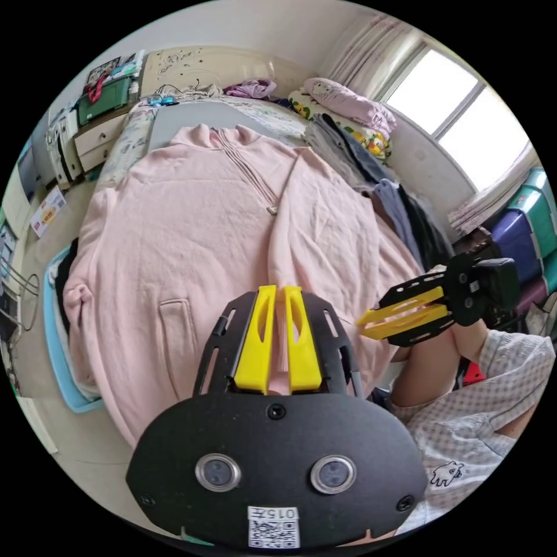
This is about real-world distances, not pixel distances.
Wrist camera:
The segment joining the spot at pixel (189, 368) and the spot at pixel (383, 283) has a length of 37.4 centimetres.
In the comparison between the spot at pixel (163, 347) and the spot at pixel (420, 252), the closer to the camera is the spot at pixel (163, 347).
Of the spot at pixel (275, 191) and the spot at pixel (189, 368), nearest the camera position is the spot at pixel (189, 368).
